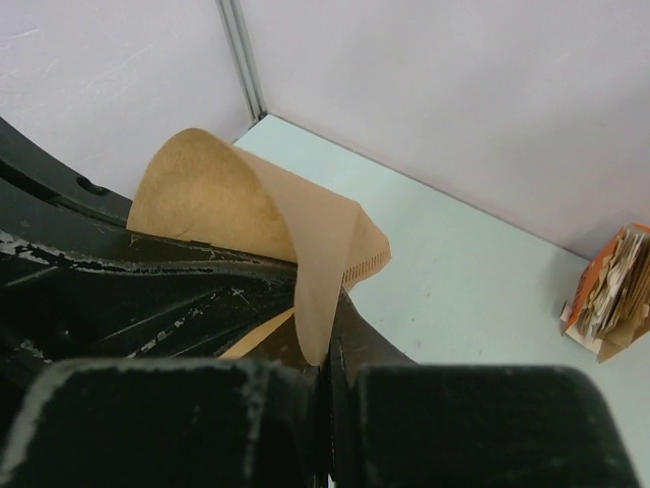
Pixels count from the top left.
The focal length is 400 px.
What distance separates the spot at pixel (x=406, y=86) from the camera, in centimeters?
The camera is 62.6 centimeters from the spot at pixel (x=406, y=86).
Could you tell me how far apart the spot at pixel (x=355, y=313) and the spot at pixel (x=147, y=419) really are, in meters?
Roughly 0.082 meters.
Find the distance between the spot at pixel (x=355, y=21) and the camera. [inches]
Approximately 23.7 inches.
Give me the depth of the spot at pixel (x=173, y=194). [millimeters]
Approximately 125 millimeters.
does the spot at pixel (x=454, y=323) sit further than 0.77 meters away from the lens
nope
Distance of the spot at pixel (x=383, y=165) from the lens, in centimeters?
It's about 78.9 centimeters away.
